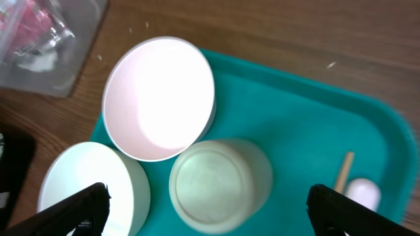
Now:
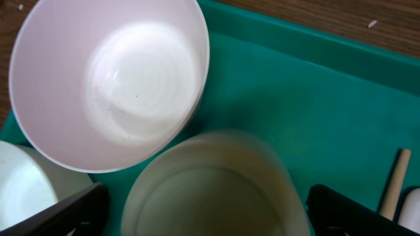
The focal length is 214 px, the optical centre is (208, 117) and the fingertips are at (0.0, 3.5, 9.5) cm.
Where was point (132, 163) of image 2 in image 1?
[170, 155]
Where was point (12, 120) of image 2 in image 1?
[100, 124]
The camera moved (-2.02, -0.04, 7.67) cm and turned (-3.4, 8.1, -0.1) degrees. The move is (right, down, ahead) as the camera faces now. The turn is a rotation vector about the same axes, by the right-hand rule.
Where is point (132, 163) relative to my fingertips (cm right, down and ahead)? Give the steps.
Match in image 1: (170, 155)
Lens distortion: small
Corrected for the turn = (170, 155) rotated by (3.4, -8.1, 0.1) degrees = (138, 143)
Disparity in y = 143 − 163 = -20 px
Pixels from centre = 143 − 117 = 26 px
Depth = (focal length × move down − pixels from centre × move ahead) ÷ disparity = (214 × (-0.04) − 26 × 7.67) ÷ (-20) = (-8.56 − 199.42) ÷ (-20) = -207.98 ÷ (-20) = 10.4 cm
Right of the camera = (x − centre x) × depth ÷ focal length = (132 − 208) × 10.4 ÷ 214 = -3.7 cm
Down from the camera = (y − centre y) × depth ÷ focal length = (163 − 117) × 10.4 ÷ 214 = 2.2 cm
From the fingertips = (right, down, depth) − fingertips = (-3.7, 2.2, 10.4) − (0.0, 3.5, 9.5) = (-3.7, -1.3, 0.9) cm
Between the fingers? maybe
